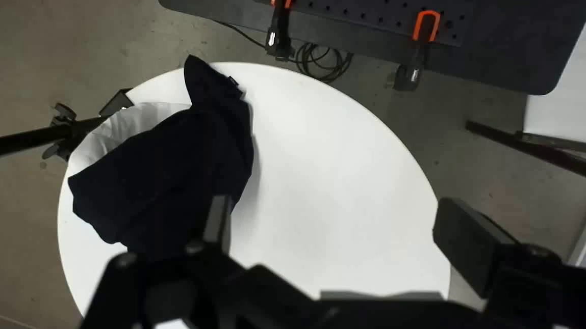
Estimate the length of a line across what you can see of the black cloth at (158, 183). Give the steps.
Actual size ≈ 34.0 cm
Endpoints: (103, 240), (241, 100)
Size in pixels = √((241 - 103)² + (240 - 100)²) = 197 px
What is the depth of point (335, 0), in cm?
63.7
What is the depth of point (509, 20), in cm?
59.0
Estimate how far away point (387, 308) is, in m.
0.094
